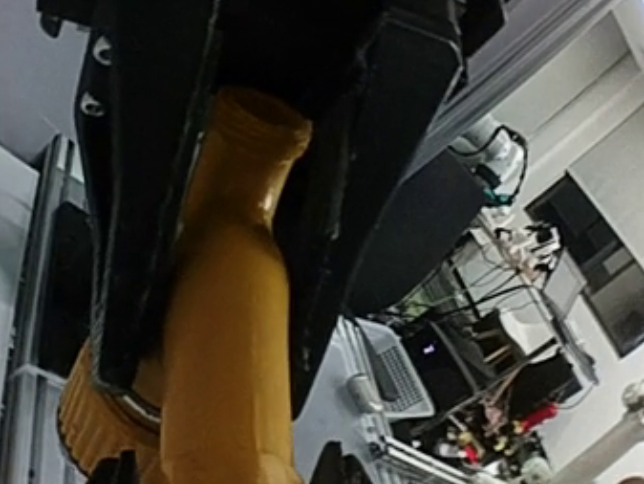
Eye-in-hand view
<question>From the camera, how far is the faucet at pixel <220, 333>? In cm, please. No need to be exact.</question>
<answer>10 cm</answer>
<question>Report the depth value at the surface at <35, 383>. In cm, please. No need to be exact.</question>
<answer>46 cm</answer>
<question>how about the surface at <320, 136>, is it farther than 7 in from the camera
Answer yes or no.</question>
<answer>No</answer>
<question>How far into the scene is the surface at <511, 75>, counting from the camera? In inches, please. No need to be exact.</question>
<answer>28 in</answer>
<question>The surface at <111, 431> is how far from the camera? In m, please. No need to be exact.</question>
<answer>0.11 m</answer>
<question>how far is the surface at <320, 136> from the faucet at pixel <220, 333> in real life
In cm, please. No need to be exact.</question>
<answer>4 cm</answer>
